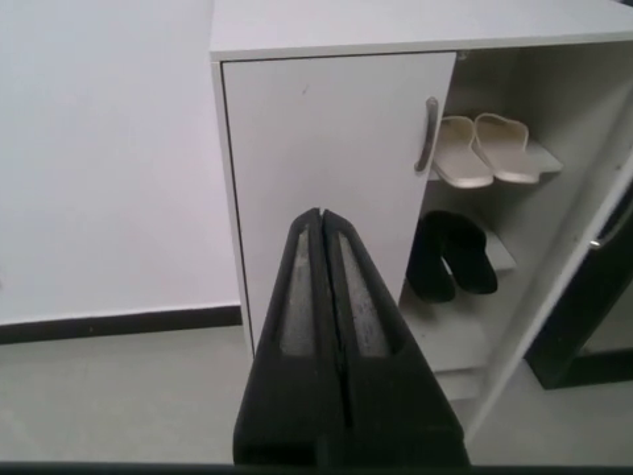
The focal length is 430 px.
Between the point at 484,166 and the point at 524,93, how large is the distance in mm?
188

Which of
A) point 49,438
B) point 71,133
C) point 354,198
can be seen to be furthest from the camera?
point 49,438

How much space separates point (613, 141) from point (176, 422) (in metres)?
0.775

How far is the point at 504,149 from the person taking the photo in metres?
0.566

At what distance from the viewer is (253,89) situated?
363 millimetres

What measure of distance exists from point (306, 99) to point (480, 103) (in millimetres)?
415

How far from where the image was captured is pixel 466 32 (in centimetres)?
38.2

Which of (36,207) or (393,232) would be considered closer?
(393,232)

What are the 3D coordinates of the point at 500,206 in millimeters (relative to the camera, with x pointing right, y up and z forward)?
(295, 50, 720)

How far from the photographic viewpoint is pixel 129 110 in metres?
0.598

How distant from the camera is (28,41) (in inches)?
20.55

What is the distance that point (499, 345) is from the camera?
742 millimetres

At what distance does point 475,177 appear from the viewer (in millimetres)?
508

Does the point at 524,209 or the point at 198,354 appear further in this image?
the point at 198,354

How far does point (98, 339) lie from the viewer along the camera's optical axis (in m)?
0.883

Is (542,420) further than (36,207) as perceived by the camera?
Yes

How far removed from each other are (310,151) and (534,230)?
1.283 ft

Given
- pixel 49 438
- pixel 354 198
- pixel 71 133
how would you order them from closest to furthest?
1. pixel 354 198
2. pixel 71 133
3. pixel 49 438

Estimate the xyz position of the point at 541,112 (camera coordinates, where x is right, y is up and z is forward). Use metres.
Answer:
(0.300, 0.167, 0.605)

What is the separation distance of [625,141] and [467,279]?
257 mm

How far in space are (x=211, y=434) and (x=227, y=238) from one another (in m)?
0.352

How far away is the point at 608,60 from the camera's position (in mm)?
486

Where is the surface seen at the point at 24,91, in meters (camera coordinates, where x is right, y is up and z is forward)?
(-0.391, 0.196, 0.557)
